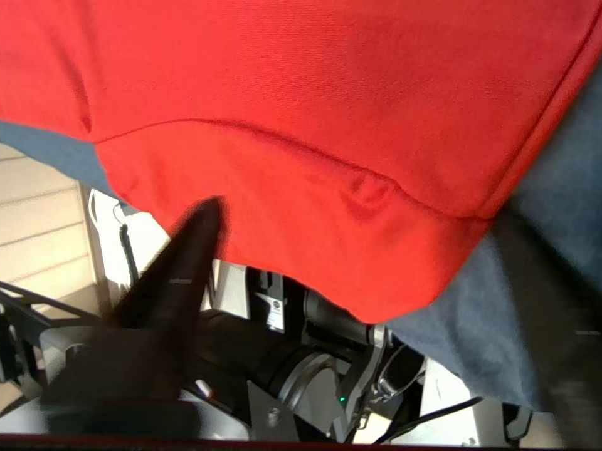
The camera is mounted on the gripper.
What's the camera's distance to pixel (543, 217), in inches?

4.2 in

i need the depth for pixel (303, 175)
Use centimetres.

14.0 cm

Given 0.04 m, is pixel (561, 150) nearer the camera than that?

no

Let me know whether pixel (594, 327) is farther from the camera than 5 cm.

yes

